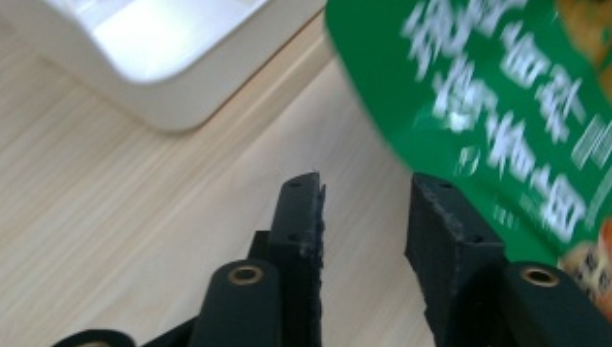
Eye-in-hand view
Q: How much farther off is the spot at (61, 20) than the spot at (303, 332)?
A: That's about 3.4 in.
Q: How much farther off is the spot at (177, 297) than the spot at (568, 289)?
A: That's about 4.9 in.
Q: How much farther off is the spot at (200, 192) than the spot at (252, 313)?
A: That's about 6.0 in.
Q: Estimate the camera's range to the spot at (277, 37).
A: Around 9.5 in.
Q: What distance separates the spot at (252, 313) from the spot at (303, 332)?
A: Around 0.8 in, point to point.
